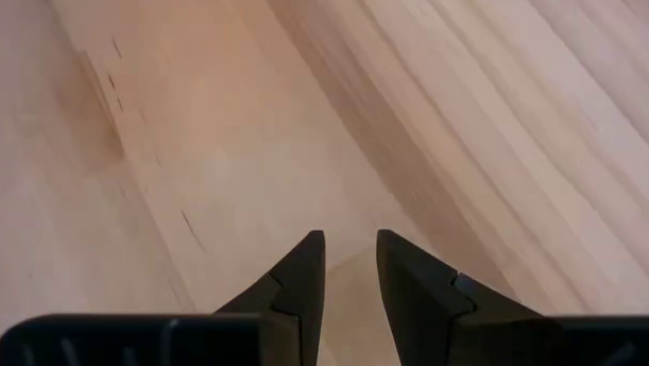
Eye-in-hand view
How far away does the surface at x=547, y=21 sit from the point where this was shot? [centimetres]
21.3
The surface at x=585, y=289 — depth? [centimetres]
17.5
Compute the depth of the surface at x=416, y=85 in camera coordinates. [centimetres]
19.8
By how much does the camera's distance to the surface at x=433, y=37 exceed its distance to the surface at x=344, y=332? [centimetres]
4.2
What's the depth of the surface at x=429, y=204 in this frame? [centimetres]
18.2
